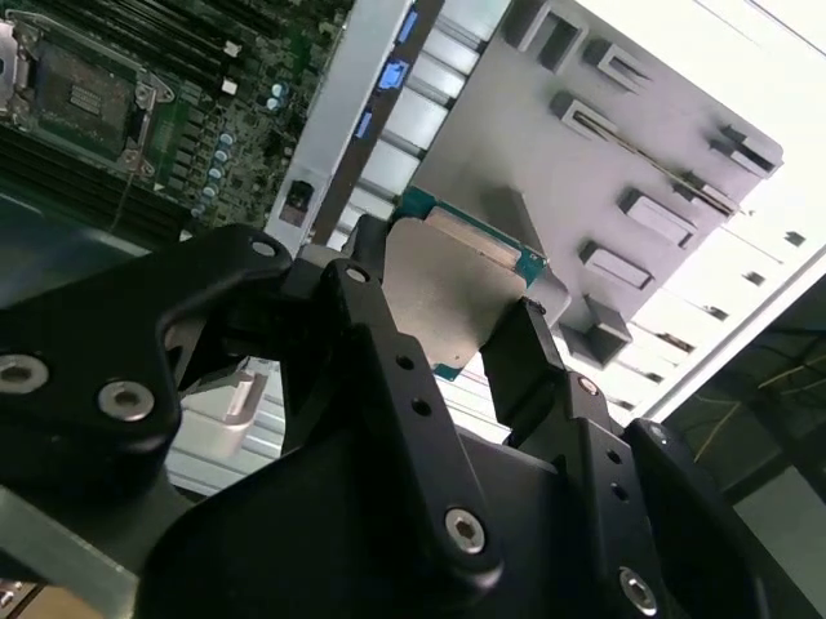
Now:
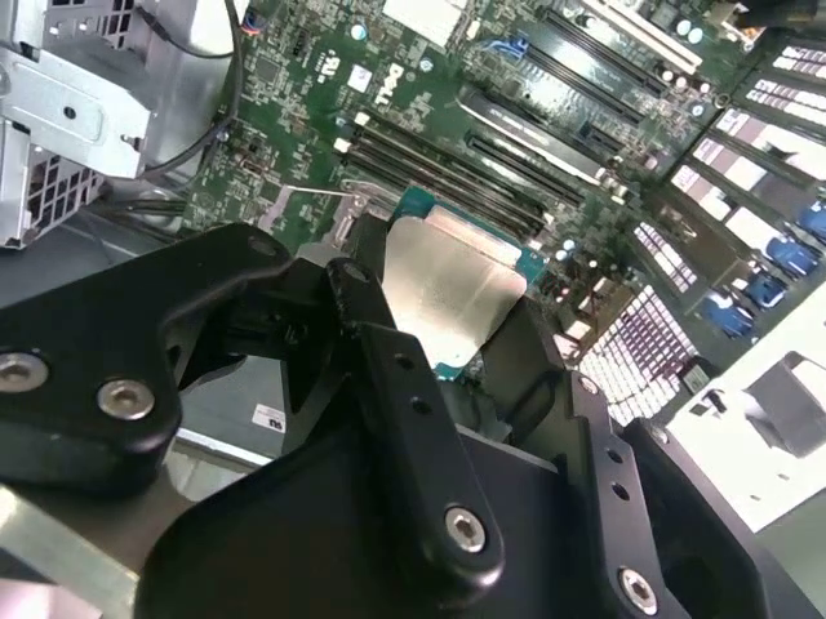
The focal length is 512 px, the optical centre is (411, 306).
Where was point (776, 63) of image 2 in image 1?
out of view
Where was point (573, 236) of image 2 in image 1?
[288, 83]
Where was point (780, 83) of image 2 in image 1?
out of view
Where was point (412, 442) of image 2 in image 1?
on the gripper
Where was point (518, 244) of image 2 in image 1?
moved
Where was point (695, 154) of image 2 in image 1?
out of view
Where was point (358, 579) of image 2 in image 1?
on the gripper
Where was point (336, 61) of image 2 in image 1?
out of view
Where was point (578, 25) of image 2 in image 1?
out of view
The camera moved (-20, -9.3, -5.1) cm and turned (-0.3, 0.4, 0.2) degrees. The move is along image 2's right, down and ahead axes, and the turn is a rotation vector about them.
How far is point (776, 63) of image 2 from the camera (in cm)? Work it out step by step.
Same point in image 1: out of view, so can't triangulate
Depth by eye ≈ 29.6 cm
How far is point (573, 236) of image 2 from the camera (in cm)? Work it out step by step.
Same point in image 1: (288, 83)
Lens distortion: small
Corrected for the turn = (288, 83) rotated by (0.3, -0.4, -0.2) degrees = (283, 80)
Disparity in x = 283 - 573 = -290 px
Pixels from centre = 283 - 411 = -128 px
Depth = (focal length * move right - pixels from centre * move ahead) / disparity = (512 * (-20) - (-128) * (-5.1)) / (-290) = (-10240 - 652.8) / (-290) = -10892.8 / (-290) = 37.6 cm
